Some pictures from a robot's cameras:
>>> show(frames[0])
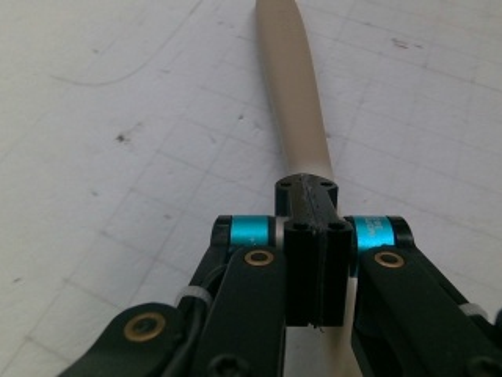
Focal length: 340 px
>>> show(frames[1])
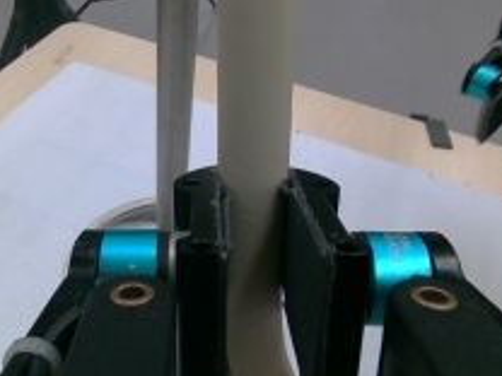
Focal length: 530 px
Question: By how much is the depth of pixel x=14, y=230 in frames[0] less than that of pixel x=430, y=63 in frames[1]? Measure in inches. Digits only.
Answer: 69.7

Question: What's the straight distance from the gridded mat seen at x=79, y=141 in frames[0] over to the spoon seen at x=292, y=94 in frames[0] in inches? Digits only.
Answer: 3.7

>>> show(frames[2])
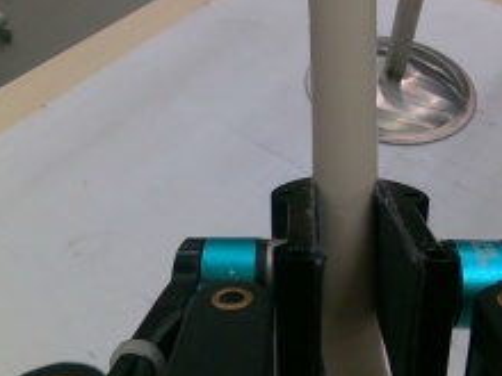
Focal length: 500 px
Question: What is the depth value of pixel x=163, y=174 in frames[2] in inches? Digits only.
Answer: 14.5

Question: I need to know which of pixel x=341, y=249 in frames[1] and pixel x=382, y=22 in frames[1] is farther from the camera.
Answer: pixel x=382, y=22 in frames[1]

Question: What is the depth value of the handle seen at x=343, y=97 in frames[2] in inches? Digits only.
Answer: 3.4

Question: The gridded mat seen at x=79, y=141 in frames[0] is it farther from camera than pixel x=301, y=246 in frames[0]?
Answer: Yes

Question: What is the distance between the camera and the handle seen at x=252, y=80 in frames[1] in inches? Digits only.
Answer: 3.6

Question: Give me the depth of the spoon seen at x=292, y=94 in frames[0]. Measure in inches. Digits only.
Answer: 5.6

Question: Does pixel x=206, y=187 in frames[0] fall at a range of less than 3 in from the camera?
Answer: No

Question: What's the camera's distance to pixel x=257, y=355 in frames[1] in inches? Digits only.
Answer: 4.4

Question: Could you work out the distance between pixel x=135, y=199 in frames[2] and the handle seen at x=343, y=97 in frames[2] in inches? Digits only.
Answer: 11.2

